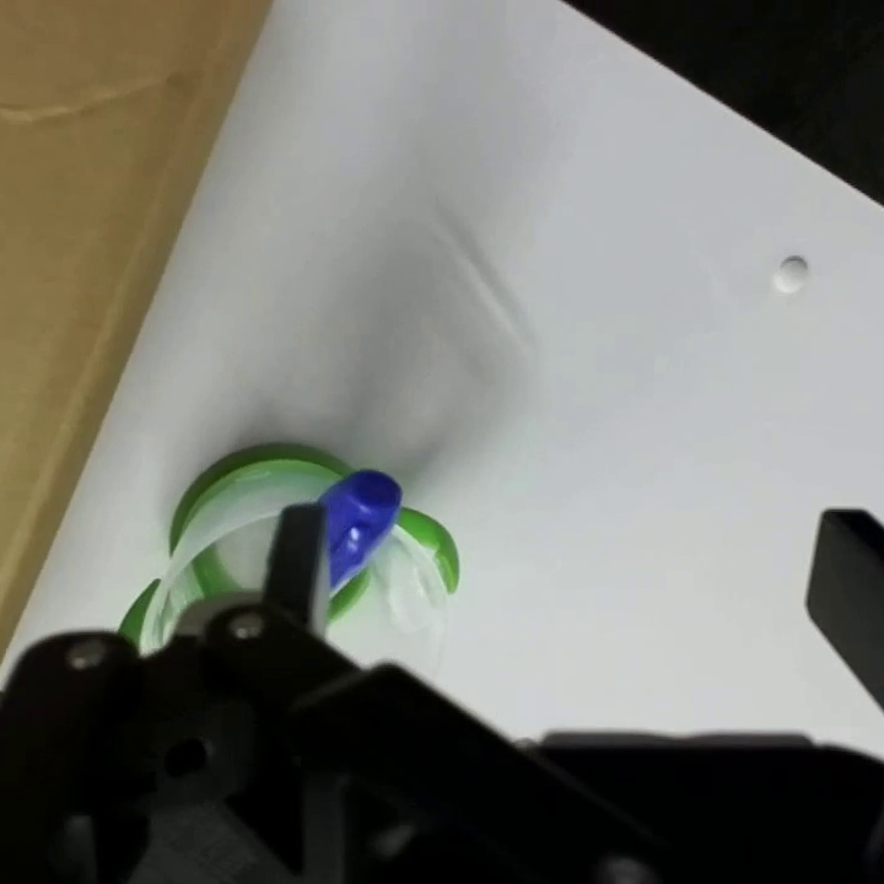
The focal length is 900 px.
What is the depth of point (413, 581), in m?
0.311
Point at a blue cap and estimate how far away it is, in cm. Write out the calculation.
Location: (364, 499)
Edges: (318, 501), (378, 546)
Size in the image = sqrt((378 - 318)**2 + (546 - 501)**2) = 75 px
Actual size ~ 1.9 cm
Depth = focal length * actual size / size in the image = 900 * 1.9 / 75 = 22.8 cm
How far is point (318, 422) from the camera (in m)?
0.319
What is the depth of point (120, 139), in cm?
19.7
